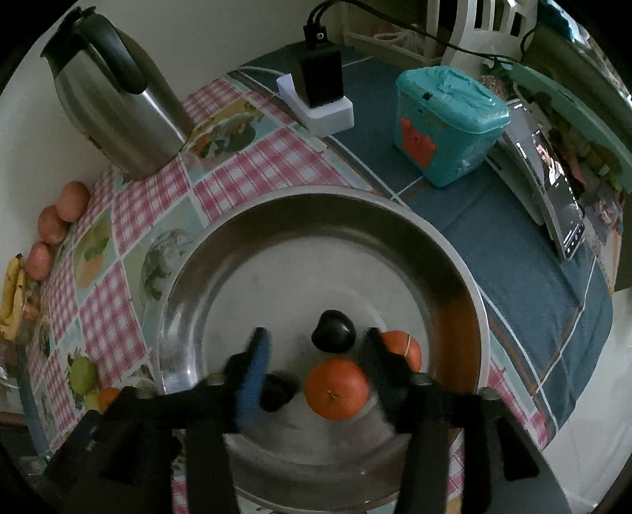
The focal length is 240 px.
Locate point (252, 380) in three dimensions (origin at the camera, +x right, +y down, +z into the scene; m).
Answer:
(-0.024, 0.040, 0.082)

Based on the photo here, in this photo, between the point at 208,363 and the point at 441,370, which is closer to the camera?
the point at 441,370

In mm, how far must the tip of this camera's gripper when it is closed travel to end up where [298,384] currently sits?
56

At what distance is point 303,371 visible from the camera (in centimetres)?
16.4

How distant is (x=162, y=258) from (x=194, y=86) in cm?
33.5

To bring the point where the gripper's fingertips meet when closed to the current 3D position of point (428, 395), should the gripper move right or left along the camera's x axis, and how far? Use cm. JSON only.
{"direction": "right", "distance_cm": 3.4}

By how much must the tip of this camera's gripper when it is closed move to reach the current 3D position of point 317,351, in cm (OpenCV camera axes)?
(0.1, 2.0, 3.8)

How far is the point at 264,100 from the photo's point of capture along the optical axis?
25.6cm

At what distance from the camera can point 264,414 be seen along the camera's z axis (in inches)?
6.19

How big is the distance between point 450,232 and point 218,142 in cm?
26.7

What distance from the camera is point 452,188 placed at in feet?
0.62

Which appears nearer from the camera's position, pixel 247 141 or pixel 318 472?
pixel 318 472

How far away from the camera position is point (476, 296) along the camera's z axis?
12.8 cm

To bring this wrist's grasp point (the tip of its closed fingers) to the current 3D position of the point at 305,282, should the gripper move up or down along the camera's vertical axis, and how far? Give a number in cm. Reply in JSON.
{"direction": "up", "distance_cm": 2.8}

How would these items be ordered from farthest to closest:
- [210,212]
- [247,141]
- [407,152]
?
[247,141] → [210,212] → [407,152]

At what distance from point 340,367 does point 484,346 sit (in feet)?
0.30

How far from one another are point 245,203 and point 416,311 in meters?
0.15

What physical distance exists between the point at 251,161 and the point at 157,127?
14.5 cm

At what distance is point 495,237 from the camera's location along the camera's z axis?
169 mm

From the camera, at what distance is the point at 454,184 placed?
0.19 m

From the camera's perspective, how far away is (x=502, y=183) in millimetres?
182

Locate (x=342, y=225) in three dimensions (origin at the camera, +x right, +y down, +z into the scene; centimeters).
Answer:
(2.0, -3.4, 17.7)

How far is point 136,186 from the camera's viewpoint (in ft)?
0.84

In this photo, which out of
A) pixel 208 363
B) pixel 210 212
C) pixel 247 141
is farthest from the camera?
pixel 247 141

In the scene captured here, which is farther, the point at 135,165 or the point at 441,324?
the point at 135,165

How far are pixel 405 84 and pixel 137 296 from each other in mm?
310

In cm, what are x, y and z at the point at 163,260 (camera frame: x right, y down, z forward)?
(-15.1, -1.2, 20.8)
